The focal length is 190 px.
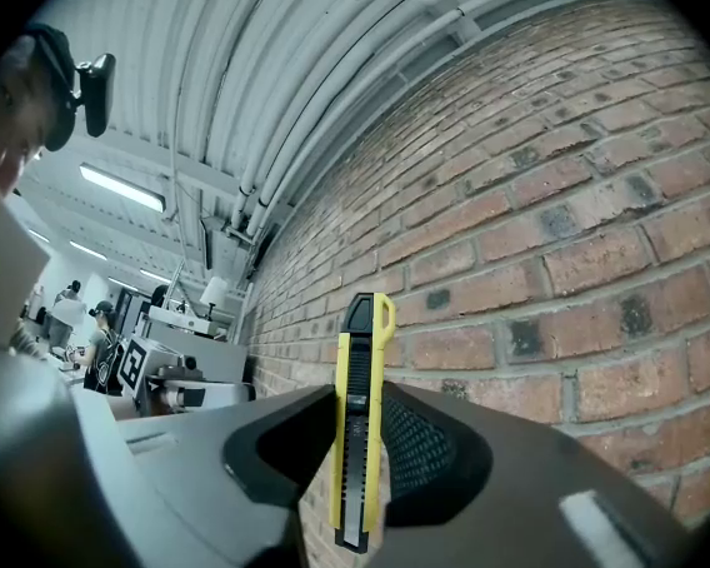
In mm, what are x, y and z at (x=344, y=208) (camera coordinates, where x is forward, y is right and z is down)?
(615, -37, -254)

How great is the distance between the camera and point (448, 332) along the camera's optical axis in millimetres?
213

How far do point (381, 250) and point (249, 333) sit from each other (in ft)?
4.583

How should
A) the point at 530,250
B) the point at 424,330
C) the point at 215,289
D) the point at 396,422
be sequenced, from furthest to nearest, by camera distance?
the point at 215,289 > the point at 424,330 > the point at 530,250 > the point at 396,422

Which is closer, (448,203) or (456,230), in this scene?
(456,230)

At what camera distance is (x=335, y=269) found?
50.8cm

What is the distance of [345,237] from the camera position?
0.529 metres

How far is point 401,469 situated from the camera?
69mm

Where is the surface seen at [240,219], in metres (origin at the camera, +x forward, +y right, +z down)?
(1.534, -1.028, -0.585)

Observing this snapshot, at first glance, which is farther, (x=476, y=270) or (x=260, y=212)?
(x=260, y=212)

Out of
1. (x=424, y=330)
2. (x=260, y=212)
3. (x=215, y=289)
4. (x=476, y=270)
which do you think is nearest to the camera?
(x=476, y=270)

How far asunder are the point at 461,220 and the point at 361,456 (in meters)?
0.294

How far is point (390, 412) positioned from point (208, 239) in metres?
2.632

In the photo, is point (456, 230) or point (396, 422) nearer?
point (396, 422)

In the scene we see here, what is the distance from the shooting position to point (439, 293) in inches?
9.48

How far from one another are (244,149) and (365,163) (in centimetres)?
130.5

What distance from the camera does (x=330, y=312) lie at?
45.2 centimetres

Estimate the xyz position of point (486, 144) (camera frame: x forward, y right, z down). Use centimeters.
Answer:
(24.2, 22.1, -24.3)

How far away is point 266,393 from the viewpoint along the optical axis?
0.664m

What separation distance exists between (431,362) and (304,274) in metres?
0.582

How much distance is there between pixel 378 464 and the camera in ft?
0.292

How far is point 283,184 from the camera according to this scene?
43.33 inches

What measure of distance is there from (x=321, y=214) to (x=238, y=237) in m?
1.563
